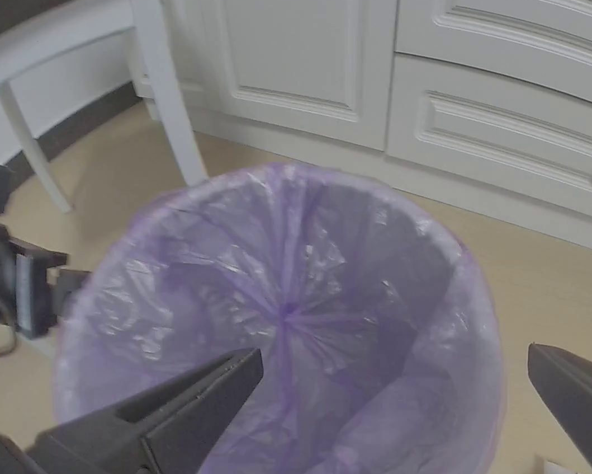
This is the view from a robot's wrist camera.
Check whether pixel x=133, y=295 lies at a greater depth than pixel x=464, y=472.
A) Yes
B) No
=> A
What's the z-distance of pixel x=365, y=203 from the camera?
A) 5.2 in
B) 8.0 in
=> B
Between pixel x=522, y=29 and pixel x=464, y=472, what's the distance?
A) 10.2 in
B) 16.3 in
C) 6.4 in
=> B
